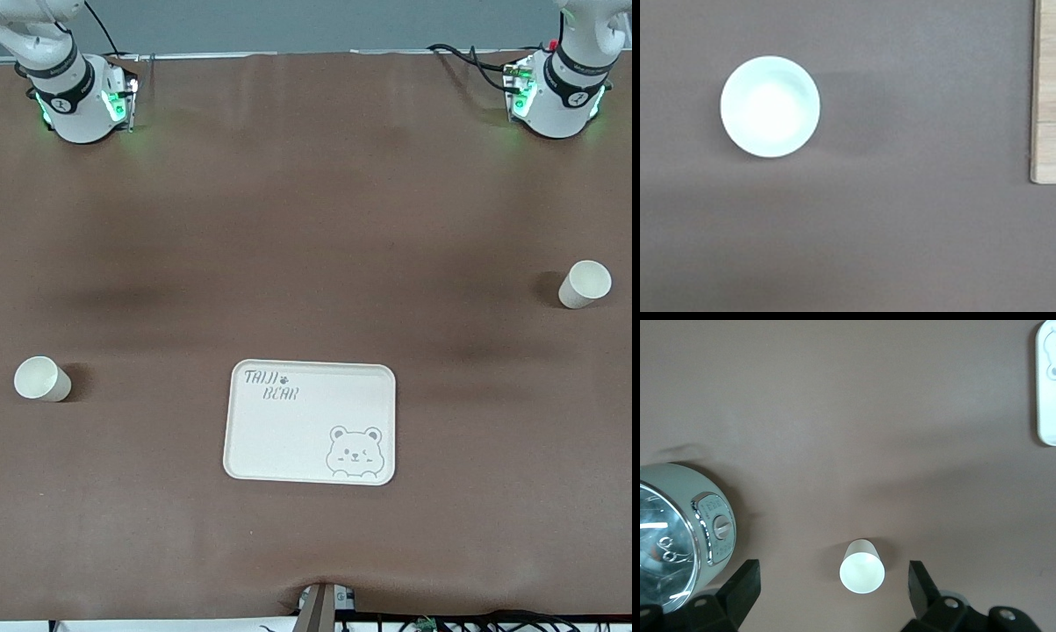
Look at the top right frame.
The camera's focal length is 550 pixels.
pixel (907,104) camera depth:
51 centimetres
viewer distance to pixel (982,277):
52 centimetres
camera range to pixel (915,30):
50 centimetres
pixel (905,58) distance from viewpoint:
51 centimetres
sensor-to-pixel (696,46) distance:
51 centimetres
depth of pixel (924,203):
51 centimetres
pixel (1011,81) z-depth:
51 centimetres
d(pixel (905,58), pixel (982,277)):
22 centimetres
